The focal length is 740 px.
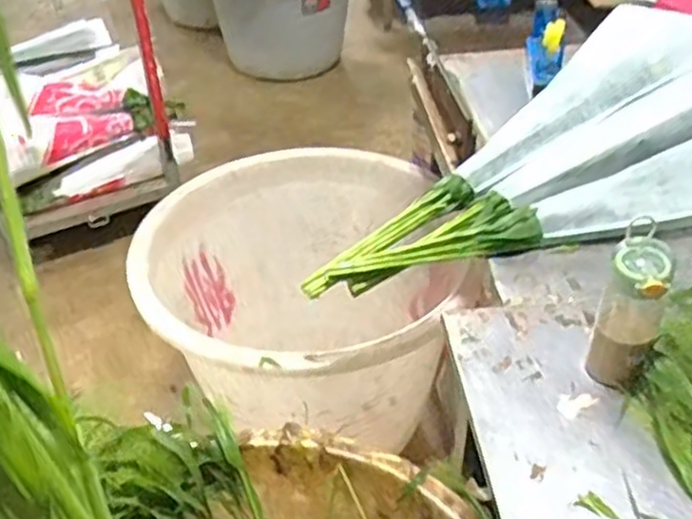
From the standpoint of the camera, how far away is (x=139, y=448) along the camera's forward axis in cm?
105.2

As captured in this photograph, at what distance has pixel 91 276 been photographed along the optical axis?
2.265 meters

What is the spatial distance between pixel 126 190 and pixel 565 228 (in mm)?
1625

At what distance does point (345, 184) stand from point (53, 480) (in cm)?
153.2

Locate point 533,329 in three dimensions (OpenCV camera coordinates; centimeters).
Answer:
(25.2, 9.4, 99.8)

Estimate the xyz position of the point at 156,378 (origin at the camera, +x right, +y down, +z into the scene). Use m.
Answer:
(-0.506, 0.319, 1.977)

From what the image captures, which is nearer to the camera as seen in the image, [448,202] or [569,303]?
[569,303]

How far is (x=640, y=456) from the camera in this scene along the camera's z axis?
82.6cm

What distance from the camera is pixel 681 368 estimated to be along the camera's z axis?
0.866m

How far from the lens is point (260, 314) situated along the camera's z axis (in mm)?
1901

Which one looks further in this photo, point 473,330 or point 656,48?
point 656,48

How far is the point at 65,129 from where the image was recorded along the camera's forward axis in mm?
2199

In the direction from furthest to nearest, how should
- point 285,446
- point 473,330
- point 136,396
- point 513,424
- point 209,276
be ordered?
1. point 136,396
2. point 209,276
3. point 285,446
4. point 473,330
5. point 513,424

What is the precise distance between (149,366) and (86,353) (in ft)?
0.708

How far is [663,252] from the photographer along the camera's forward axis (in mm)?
838

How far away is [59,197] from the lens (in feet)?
7.611

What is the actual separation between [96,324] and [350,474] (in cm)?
132.6

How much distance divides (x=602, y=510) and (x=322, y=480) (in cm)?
46.5

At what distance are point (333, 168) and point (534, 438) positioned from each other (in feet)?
3.242

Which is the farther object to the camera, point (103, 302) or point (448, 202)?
point (103, 302)

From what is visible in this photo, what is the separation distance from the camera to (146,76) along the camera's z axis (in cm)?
224.6

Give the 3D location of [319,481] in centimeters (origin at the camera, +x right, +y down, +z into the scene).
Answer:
(-4.0, 33.9, 112.9)

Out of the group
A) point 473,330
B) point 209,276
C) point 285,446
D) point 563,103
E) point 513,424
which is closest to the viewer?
point 513,424
